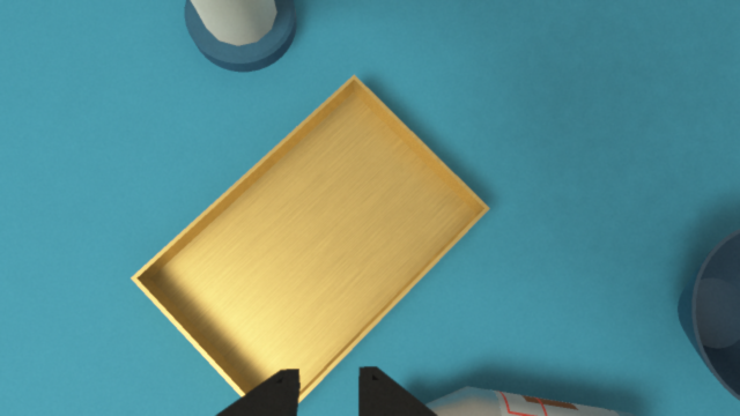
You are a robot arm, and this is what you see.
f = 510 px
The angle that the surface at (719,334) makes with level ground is 0 deg.
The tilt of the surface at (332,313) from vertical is 90 deg.
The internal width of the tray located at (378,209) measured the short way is 14.4 cm.
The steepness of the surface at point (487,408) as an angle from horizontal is 49 deg.
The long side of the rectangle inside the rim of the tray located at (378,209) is 22.1 cm.
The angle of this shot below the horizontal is 81 deg.
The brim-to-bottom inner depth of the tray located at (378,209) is 2.7 cm.
